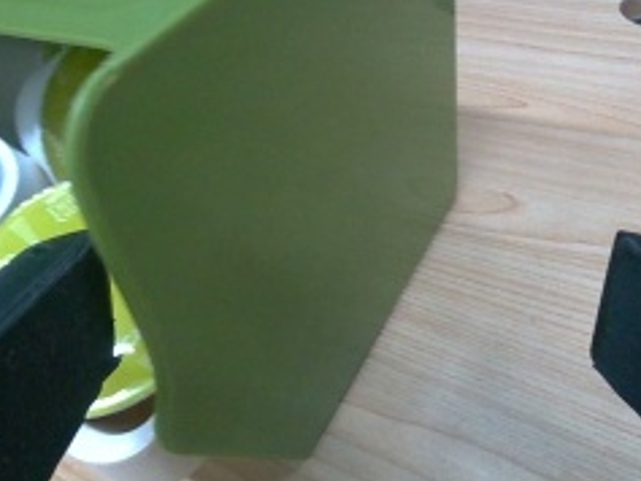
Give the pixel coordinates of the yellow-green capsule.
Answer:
(36, 231)

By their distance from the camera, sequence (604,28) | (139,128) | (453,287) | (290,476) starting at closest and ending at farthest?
1. (139,128)
2. (290,476)
3. (453,287)
4. (604,28)

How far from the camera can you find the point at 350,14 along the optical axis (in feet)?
0.413

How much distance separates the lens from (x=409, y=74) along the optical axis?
15.8 centimetres

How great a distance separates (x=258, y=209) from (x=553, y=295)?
0.387 feet

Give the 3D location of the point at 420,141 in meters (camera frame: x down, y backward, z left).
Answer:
(-0.030, -0.177, -0.030)

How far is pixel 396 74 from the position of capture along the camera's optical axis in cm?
15.1

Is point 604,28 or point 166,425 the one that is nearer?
point 166,425

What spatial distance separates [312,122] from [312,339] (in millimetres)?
57

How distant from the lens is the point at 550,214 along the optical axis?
21.7 centimetres

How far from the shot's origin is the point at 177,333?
107 millimetres

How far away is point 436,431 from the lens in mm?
168

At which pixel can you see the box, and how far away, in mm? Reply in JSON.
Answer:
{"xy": [290, 182], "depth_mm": 124}

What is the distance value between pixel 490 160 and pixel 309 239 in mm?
132

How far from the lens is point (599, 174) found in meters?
0.228

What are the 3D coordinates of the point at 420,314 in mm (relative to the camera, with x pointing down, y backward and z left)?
(24, -196, -33)

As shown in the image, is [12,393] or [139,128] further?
[139,128]

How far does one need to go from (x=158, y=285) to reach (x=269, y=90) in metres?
0.044

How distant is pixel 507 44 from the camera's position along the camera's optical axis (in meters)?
0.303
